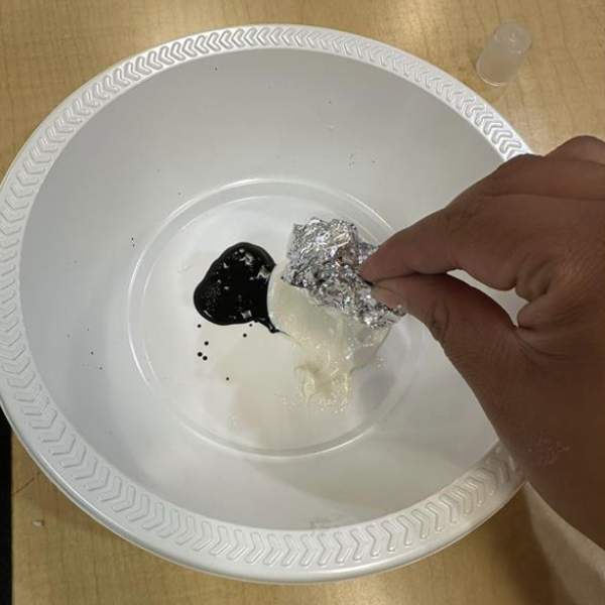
Is it more than 20 centimeters from the camera to the black paint blob located at (237,287)? Write 1 for yes and 0 for no.
1
Which one's nearer, the surface at (93,488) or the surface at (336,348)?
The surface at (93,488)
Is it more than 10 centimeters from the camera to the crumpled aluminum foil located at (335,270)? Write 1 for yes and 0 for no.
1
